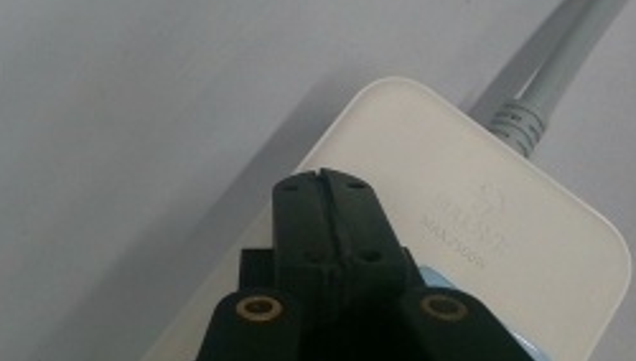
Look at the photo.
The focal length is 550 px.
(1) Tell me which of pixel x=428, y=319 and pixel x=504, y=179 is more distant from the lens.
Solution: Pixel x=504, y=179 is farther.
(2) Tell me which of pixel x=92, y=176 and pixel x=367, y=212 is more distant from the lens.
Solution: Pixel x=92, y=176 is farther.
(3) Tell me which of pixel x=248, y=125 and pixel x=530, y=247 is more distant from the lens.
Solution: Pixel x=248, y=125 is farther.
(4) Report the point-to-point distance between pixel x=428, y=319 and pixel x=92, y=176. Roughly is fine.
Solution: It's about 4 inches.
